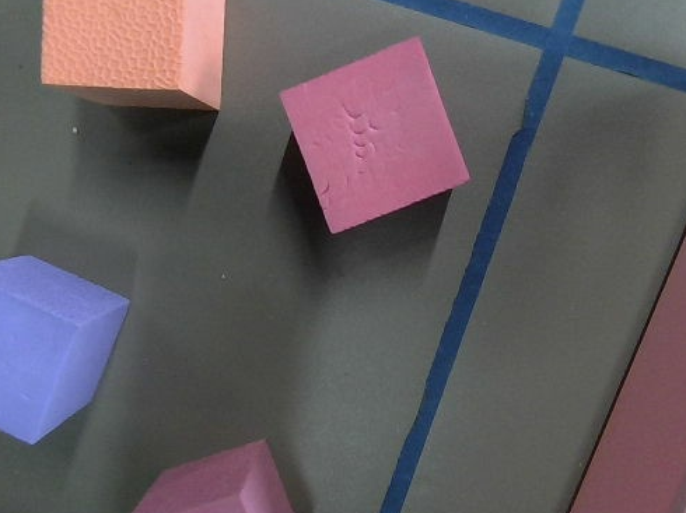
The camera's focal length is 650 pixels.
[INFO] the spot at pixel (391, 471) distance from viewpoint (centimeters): 34
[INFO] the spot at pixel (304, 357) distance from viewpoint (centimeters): 33
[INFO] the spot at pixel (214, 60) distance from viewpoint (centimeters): 31
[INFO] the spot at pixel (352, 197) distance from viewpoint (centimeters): 27
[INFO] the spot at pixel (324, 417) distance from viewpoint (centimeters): 34
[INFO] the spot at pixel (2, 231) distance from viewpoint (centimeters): 34
